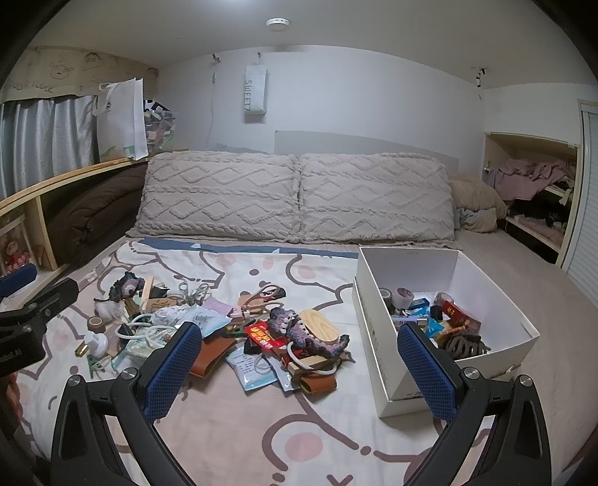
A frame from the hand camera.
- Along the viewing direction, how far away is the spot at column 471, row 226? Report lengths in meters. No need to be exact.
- 0.95 m
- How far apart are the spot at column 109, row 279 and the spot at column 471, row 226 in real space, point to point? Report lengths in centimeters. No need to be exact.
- 150 cm
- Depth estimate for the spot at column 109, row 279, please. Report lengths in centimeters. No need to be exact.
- 46 cm
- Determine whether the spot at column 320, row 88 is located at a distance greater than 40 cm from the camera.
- yes
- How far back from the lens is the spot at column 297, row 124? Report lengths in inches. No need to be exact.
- 45 in
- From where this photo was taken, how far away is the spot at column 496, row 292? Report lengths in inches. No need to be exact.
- 12 in
